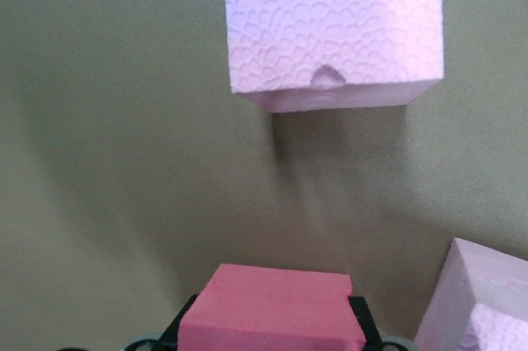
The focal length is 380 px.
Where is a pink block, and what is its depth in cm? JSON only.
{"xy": [334, 27], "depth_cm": 10.4}
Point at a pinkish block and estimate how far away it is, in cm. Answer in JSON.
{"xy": [271, 340], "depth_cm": 11.3}
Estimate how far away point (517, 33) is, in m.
0.155
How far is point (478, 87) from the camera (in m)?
0.159
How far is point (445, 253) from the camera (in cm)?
16.7
